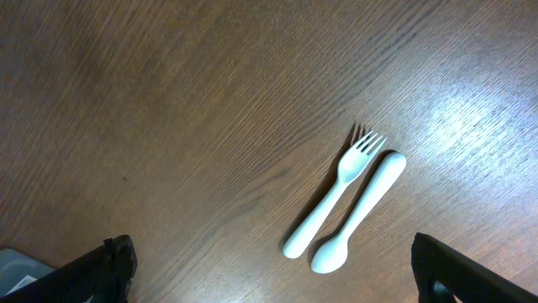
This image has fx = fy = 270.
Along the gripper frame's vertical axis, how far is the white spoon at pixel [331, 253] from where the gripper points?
Down 15.0cm

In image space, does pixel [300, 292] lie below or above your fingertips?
Below

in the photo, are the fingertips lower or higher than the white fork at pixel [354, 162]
Lower

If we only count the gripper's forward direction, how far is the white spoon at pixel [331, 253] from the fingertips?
14.8cm

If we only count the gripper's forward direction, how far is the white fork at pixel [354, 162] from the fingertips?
15.6cm

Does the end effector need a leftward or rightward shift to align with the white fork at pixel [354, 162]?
Right

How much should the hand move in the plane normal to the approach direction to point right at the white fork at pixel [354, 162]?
Right 8.1cm / down 4.5cm

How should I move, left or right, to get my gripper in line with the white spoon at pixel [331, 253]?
Right

